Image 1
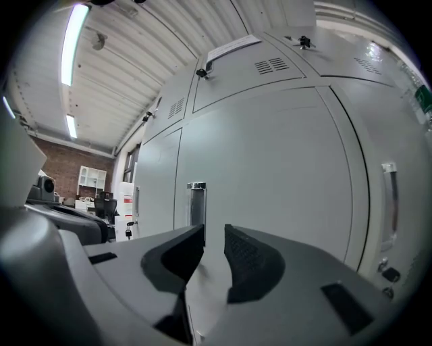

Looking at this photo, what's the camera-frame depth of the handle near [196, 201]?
17.0 cm.

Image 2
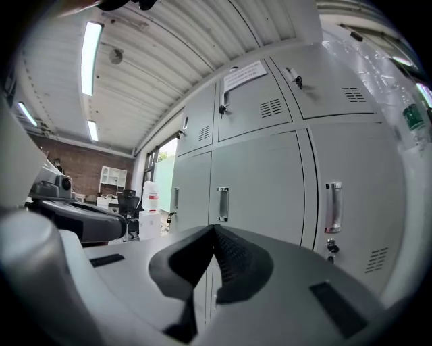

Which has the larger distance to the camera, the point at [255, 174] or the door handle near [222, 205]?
The door handle near [222, 205].

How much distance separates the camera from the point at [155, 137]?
233.8 cm.

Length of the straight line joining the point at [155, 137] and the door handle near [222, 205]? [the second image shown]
276.7 cm.

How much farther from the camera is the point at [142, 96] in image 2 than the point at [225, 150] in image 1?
122.9 cm.

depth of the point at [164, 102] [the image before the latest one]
35.6 cm.

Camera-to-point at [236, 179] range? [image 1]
14.2 cm.

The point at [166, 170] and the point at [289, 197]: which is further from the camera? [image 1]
The point at [166, 170].

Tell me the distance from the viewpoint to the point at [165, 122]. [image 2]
195.6 cm.

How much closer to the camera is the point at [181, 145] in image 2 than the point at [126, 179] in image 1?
200.9 cm.

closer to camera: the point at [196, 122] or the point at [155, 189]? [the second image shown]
The point at [196, 122].

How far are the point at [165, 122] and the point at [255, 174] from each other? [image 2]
234.8 cm.

